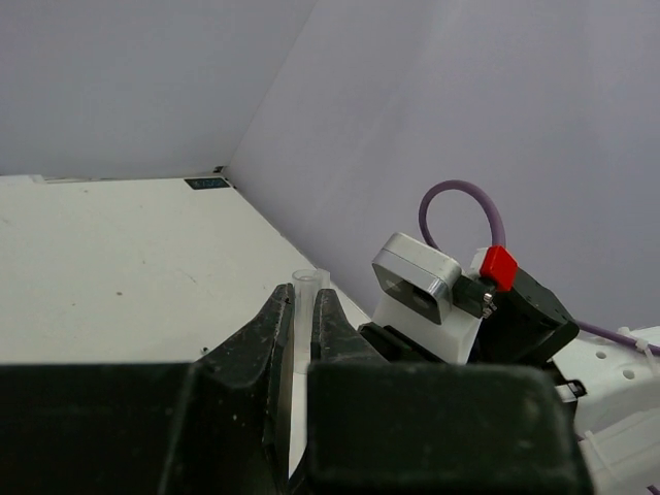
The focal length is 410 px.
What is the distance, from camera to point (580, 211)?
2.094 feet

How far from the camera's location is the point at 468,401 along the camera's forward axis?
0.032 m

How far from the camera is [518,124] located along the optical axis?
656mm

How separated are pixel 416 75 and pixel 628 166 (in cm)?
36.5

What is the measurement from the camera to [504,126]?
0.667 m

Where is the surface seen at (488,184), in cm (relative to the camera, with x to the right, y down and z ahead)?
(28.7, -11.6, 69.8)

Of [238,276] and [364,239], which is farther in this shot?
[364,239]

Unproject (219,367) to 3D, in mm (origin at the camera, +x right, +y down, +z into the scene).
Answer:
(-20, 22, 77)

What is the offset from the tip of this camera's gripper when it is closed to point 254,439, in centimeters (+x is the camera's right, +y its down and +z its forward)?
(-0.4, 1.0, -9.2)

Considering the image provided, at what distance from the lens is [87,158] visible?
642 millimetres

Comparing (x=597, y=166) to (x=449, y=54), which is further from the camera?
(x=449, y=54)

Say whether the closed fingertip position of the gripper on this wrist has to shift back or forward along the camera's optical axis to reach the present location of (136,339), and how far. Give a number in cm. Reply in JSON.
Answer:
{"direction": "forward", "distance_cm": 32.1}

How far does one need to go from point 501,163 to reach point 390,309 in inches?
21.31

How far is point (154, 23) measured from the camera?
56.5 cm

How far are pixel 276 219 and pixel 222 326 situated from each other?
0.395 meters

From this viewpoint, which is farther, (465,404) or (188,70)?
(188,70)

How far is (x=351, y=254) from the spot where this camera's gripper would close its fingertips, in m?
0.698

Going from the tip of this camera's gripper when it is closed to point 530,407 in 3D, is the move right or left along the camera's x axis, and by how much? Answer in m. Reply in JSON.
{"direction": "right", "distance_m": 0.022}

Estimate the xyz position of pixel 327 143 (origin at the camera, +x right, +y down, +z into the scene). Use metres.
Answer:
(0.011, -0.218, 0.823)

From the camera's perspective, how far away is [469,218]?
0.726 meters

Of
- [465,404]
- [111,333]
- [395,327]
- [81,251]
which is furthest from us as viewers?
[81,251]

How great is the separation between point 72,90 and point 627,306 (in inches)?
34.81

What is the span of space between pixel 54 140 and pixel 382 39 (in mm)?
567

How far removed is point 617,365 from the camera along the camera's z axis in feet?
1.021

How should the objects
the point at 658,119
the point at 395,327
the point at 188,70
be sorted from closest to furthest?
the point at 395,327 → the point at 658,119 → the point at 188,70

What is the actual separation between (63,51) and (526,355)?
1.997ft

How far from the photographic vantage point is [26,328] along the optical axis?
1.342 feet
